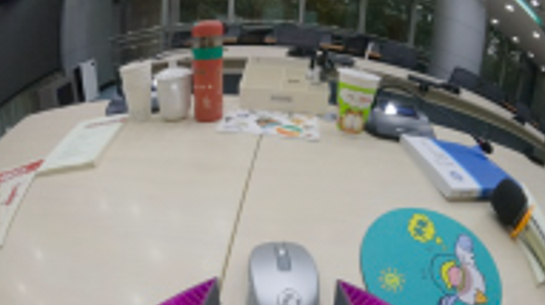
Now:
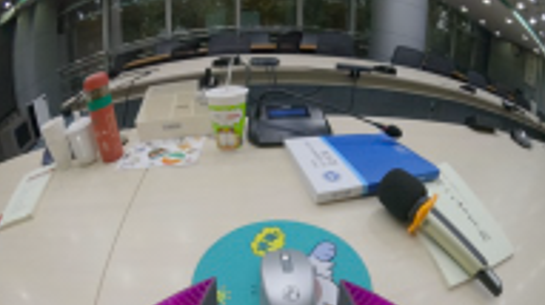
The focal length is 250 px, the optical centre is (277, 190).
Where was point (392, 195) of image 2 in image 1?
[504, 201]
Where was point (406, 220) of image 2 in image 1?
[510, 225]
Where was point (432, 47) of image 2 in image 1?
[483, 72]
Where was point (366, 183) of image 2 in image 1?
[481, 188]
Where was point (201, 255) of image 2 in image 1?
[361, 234]
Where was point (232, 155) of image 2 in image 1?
[354, 139]
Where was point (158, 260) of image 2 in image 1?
[311, 236]
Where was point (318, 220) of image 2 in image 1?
[453, 214]
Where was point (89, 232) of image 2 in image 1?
[196, 192]
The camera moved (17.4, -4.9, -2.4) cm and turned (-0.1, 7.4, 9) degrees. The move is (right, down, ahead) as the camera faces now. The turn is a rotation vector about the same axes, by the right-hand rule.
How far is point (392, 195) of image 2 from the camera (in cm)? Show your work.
Same point in image 1: (504, 201)
Lens distortion: too large to triangulate
Depth ≈ 35.7 cm
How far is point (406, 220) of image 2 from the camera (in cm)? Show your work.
Same point in image 1: (510, 225)
Lens distortion: too large to triangulate
Depth ≈ 35.6 cm
